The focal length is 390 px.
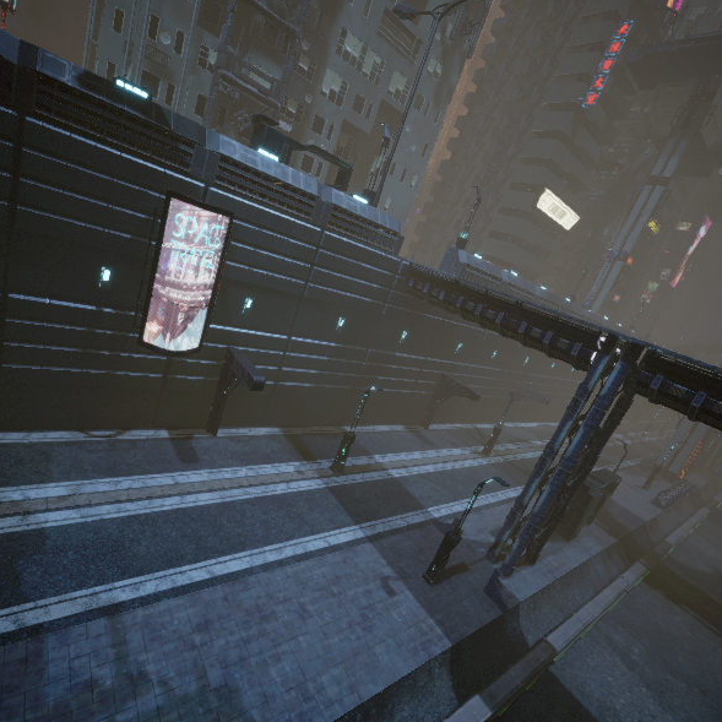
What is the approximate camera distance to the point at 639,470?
43739 millimetres

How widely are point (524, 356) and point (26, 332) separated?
37608 mm

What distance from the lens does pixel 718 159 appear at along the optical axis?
2166 inches

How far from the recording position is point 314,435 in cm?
2489

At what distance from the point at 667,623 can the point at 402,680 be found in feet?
60.4

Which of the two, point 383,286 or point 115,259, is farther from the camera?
point 383,286

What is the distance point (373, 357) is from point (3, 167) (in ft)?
64.0

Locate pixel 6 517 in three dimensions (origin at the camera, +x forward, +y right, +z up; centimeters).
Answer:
(1248, -1152, -511)

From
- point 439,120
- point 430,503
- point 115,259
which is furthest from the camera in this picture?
point 439,120

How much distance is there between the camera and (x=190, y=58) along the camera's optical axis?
84.3 ft

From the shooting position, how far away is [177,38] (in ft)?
82.1

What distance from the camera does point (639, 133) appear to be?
60.8 m

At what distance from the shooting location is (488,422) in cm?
4076

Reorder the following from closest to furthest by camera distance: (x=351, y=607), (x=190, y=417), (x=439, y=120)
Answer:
(x=351, y=607) < (x=190, y=417) < (x=439, y=120)

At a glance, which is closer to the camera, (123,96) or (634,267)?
(123,96)

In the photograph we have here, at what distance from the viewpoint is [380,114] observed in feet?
126

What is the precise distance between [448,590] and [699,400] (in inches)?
468

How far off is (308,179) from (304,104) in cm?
1572

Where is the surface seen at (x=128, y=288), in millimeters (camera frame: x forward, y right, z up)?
(16473, -9834, 3035)

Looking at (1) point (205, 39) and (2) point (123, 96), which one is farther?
(1) point (205, 39)

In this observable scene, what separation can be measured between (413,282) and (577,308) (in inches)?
1069

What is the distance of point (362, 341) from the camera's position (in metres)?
25.5

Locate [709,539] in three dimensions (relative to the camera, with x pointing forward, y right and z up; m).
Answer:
(34.72, 30.68, -15.82)
